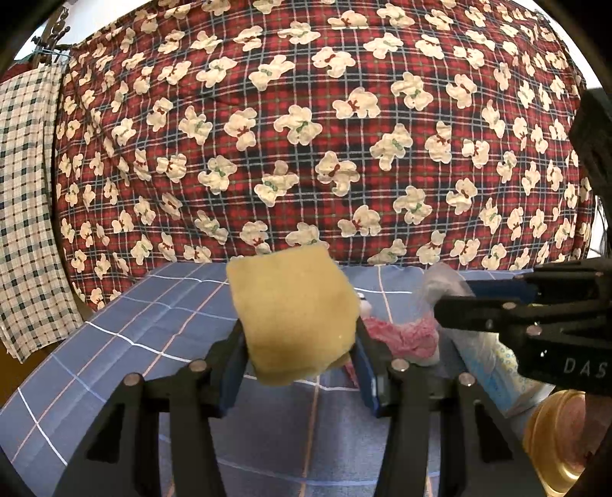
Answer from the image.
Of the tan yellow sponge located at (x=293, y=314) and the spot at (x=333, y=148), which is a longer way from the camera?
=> The spot at (x=333, y=148).
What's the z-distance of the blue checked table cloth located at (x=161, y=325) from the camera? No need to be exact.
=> About 0.27 m.
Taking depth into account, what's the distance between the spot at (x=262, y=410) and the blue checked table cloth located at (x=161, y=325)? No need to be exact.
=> About 0.19 m.
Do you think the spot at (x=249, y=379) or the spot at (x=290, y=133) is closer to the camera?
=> The spot at (x=249, y=379).
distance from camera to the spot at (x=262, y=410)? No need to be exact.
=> About 0.16 m.
